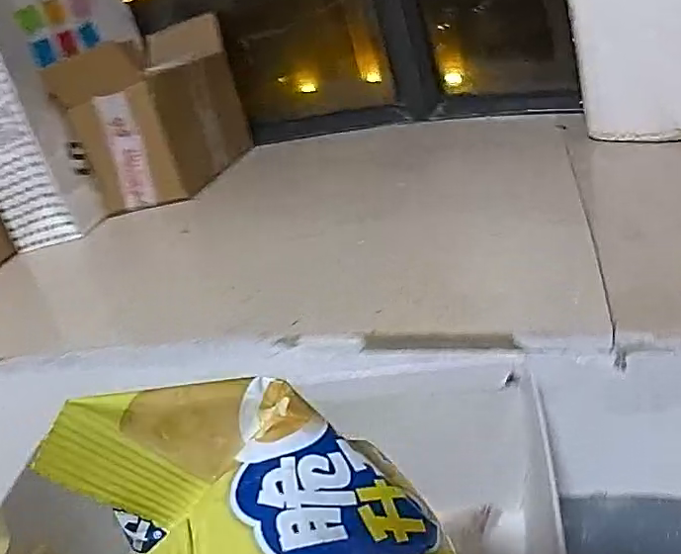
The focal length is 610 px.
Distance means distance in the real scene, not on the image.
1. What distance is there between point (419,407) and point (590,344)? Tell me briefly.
Around 10.0 centimetres, point to point.
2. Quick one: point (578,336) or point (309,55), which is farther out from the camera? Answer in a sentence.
The farther one is point (309,55).
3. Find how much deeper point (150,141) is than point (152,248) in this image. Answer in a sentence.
Point (150,141) is 10.2 centimetres farther back.
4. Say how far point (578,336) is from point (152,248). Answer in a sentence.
It's about 41.0 centimetres.
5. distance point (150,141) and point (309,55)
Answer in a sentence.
My estimate is 28.7 centimetres.
